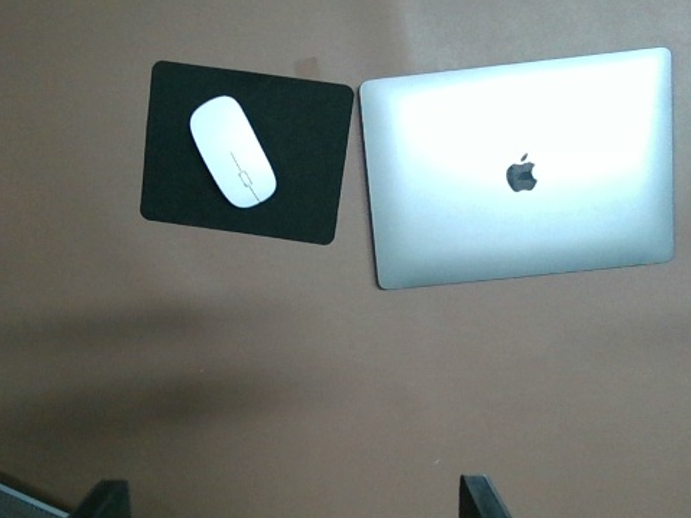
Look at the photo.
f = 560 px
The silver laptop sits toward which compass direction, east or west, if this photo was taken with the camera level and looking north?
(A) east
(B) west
A
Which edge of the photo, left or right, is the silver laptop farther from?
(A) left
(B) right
A
